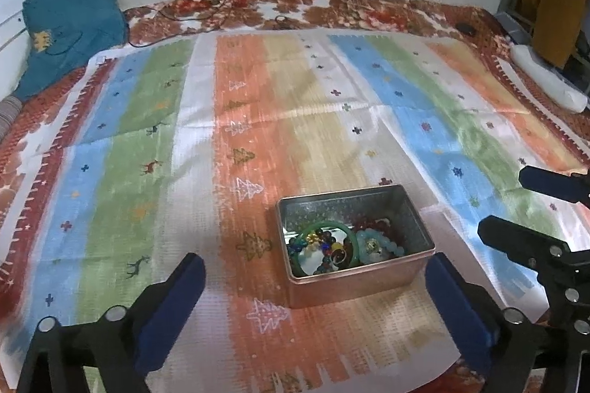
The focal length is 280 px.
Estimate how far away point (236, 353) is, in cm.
21.7
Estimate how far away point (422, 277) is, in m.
0.29
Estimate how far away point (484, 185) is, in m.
0.41
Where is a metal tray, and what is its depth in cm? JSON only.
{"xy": [390, 202], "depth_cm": 32.0}
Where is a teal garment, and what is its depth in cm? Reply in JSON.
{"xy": [95, 19], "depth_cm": 60.0}
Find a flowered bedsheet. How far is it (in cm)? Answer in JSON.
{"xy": [165, 151], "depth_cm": 38.8}
